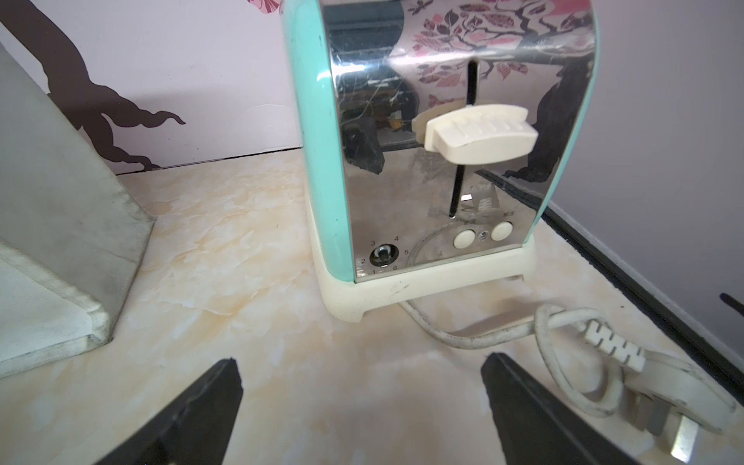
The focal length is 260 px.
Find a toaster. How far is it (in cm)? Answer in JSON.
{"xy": [443, 91], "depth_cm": 13.0}
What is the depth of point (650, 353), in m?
0.158
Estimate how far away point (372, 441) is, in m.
0.155
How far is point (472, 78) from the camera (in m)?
0.130
